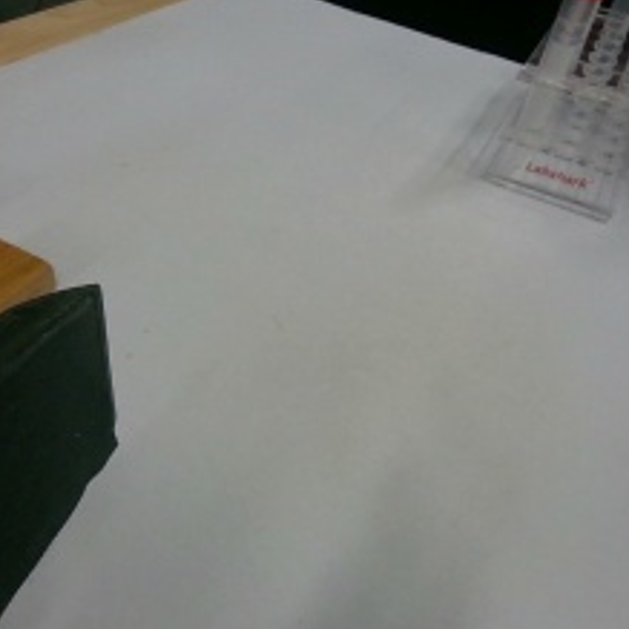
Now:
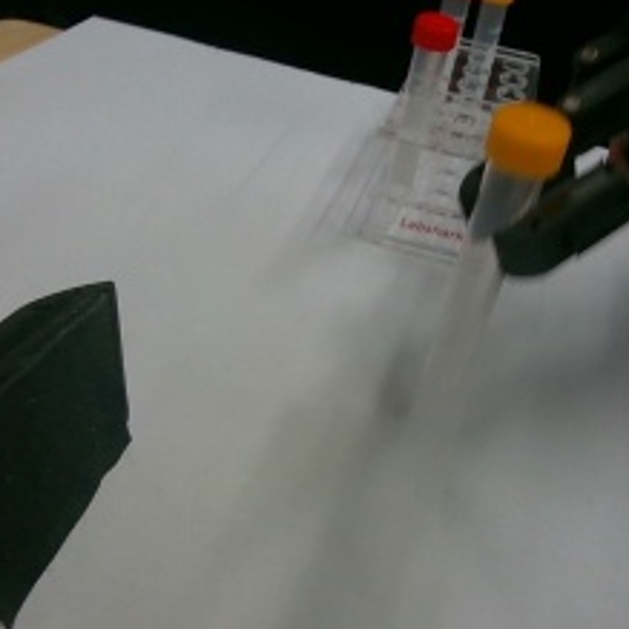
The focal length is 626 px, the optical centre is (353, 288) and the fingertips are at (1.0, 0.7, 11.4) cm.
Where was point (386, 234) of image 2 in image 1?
[511, 177]
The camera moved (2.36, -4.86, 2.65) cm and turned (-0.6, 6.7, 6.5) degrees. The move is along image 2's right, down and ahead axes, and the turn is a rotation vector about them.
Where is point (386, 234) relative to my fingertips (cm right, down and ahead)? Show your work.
Match in image 1: (511, 177)
Lens distortion: small
Without the rotation = (511, 177) rotated by (0.6, -6.7, -6.5) degrees = (422, 160)
Shift in y = 160 − 234 = -74 px
Pixels from centre = 160 − 288 = -128 px
Depth = (focal length × move down − pixels from centre × move ahead) ÷ shift = (626 × (-4.86) − (-128) × 2.65) ÷ (-74) = (-3042.36 − (-339.2)) ÷ (-74) = -2703.16 ÷ (-74) = 36.5 cm
Right of the camera = (x − centre x) × depth ÷ focal length = (386 − 353) × 36.5 ÷ 626 = 1.9 cm
Down from the camera = (y − centre y) × depth ÷ focal length = (234 − 288) × 36.5 ÷ 626 = -3.1 cm
Offset = (right, down, depth) − fingertips = (1.9, -3.1, 36.5) − (1.0, 0.7, 11.4) = (0.9, -3.8, 25.1) cm
Between the fingers? no
